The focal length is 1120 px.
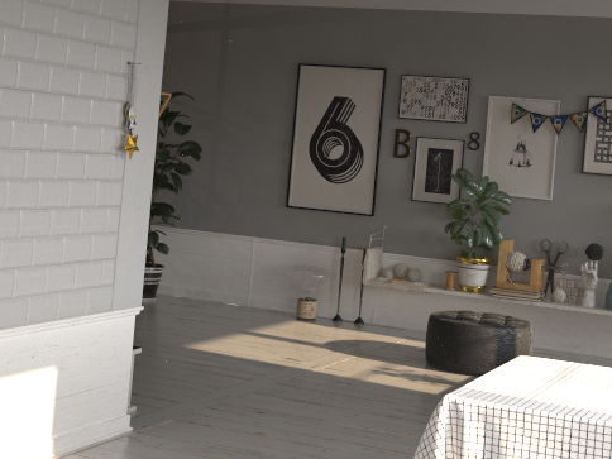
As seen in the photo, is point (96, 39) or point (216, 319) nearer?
point (96, 39)

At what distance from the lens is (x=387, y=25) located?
9243 millimetres

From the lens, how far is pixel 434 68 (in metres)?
9.07

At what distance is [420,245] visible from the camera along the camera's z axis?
30.1ft

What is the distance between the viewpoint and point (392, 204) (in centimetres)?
927

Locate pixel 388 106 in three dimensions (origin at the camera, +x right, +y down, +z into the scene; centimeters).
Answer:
(69, -102, 926)

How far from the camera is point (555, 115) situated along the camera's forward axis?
8581 mm

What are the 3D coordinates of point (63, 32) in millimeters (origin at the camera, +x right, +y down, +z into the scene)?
(-1009, -829, 4774)

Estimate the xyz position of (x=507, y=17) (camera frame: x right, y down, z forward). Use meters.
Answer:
(1.61, -1.70, 8.78)

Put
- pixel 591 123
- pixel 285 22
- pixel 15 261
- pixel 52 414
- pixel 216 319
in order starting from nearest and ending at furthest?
pixel 15 261 → pixel 52 414 → pixel 591 123 → pixel 216 319 → pixel 285 22

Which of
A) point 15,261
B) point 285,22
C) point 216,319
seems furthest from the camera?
point 285,22

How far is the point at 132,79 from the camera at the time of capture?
519 centimetres

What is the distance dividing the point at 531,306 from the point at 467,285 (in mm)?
560

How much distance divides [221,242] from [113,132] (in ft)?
16.0

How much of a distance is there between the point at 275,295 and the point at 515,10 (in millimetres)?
3177

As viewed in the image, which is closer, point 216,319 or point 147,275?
point 216,319

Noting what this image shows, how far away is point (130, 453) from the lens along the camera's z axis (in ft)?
17.1

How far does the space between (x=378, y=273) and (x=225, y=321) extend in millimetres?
1300

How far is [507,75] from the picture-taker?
8.79 meters

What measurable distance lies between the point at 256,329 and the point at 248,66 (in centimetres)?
246

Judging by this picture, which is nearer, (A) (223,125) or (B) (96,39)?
(B) (96,39)

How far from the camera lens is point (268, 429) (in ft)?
18.9

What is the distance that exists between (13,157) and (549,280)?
513 centimetres
